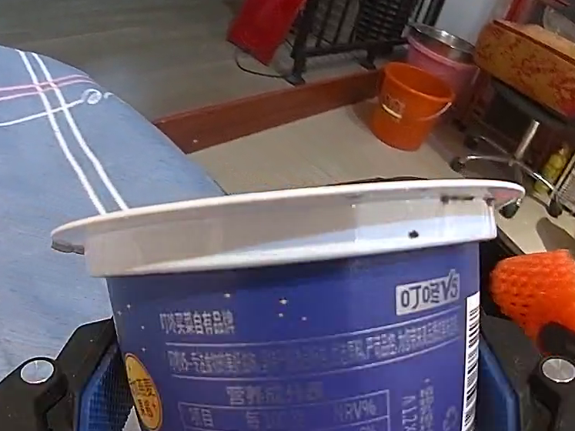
[request] What's the depth of the orange bucket in this frame (m)?
[reply] 1.64 m
[request] Determine whether the orange bucket is narrower than 0.5 m.
[reply] Yes
